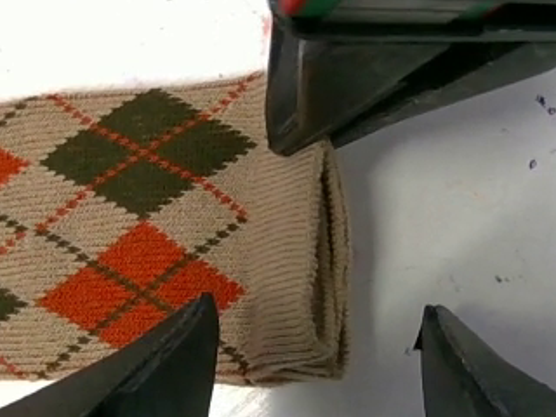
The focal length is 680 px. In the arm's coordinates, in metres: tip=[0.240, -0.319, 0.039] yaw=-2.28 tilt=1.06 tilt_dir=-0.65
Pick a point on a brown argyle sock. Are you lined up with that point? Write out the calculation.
Brown argyle sock: at (9, 240)
Going straight down, the gripper lands at: (328, 322)
Offset right in the image ≈ -0.088 m
Offset up in the image ≈ 0.022 m
Image right, in the arm's axes = (cos(yaw), sin(yaw)) = (cos(-2.28), sin(-2.28)) = (-0.651, -0.759)
Image up, in the arm's axes = (-sin(yaw), cos(yaw)) = (0.759, -0.651)
Move = offset right × image right + offset up × image up = -0.088 × (-0.651, -0.759) + 0.022 × (0.759, -0.651) = (0.074, 0.052) m
Target = tip + move = (0.240, -0.319) + (0.074, 0.052) = (0.314, -0.267) m
Length of the move = √(0.074² + 0.052²) = 0.090 m
Lined up (within 0.02 m)? 0.090 ≥ 0.02, so no
